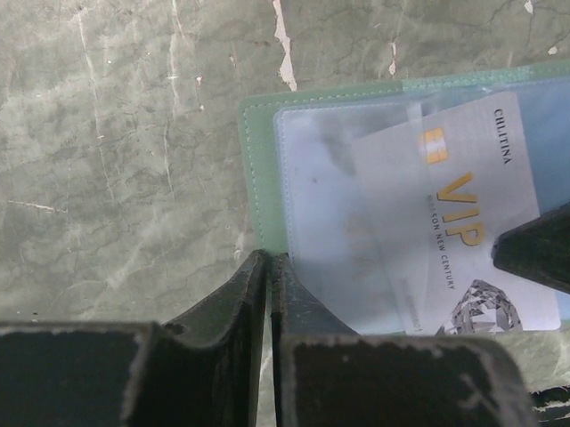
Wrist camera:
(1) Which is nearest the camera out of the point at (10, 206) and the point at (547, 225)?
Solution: The point at (547, 225) sits closer.
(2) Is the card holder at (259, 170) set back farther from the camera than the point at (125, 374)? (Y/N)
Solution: Y.
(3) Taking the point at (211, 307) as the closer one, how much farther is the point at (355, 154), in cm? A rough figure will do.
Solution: Looks like 5 centimetres.
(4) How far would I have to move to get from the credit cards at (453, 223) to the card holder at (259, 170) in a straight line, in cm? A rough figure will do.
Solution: Just about 7 centimetres.
